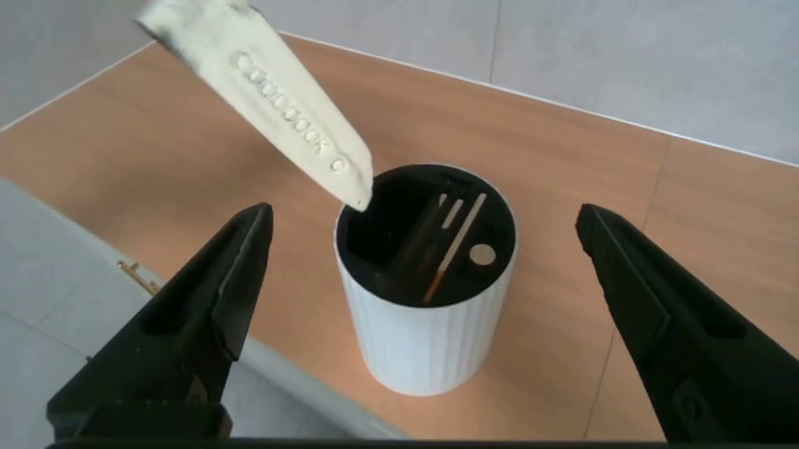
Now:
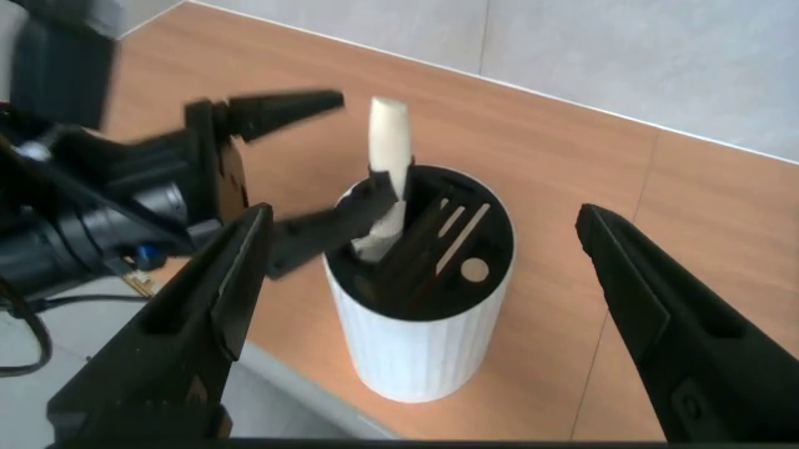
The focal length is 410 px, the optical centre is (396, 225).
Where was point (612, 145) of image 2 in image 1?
[622, 152]
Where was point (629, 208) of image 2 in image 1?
[640, 215]
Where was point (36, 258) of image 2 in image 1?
moved
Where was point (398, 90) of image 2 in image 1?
[410, 98]
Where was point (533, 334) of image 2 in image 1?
[542, 338]
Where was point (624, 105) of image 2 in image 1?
[634, 112]
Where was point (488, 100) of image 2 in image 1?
[498, 108]
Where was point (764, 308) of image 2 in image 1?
[778, 315]
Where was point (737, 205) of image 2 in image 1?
[750, 211]
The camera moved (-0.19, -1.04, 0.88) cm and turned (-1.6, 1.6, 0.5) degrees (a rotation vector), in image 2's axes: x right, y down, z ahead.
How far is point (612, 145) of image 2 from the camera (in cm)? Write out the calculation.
Same point in image 1: (622, 152)
Lens distortion: small
Corrected for the turn = (622, 152) rotated by (1.6, -1.6, -0.5) degrees = (608, 139)
Parallax in y = 139 − 145 = -6 px, too small to triangulate
Depth ≈ 64.4 cm
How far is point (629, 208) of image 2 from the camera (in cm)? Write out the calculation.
Same point in image 1: (640, 215)
Lens distortion: small
Corrected for the turn = (640, 215) rotated by (1.6, -1.6, -0.5) degrees = (625, 202)
Parallax in y = 202 − 208 = -6 px, too small to triangulate
Depth ≈ 58.6 cm
